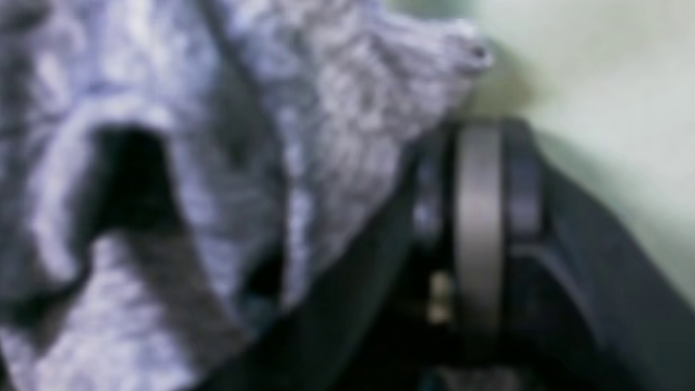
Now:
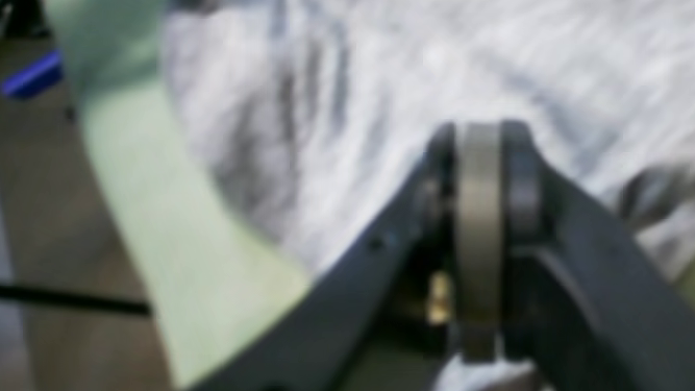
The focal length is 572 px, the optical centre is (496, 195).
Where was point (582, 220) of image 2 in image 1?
on the gripper
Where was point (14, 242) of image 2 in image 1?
out of view
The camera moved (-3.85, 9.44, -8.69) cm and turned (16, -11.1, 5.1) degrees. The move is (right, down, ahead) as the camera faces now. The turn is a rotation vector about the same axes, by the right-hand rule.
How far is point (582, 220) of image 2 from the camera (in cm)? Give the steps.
Same point in image 1: it moves with the camera, so can't triangulate
Estimated depth ≈ 8.9 cm
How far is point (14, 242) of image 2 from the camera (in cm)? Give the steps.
Same point in image 1: out of view, so can't triangulate
Estimated depth ≈ 153.3 cm
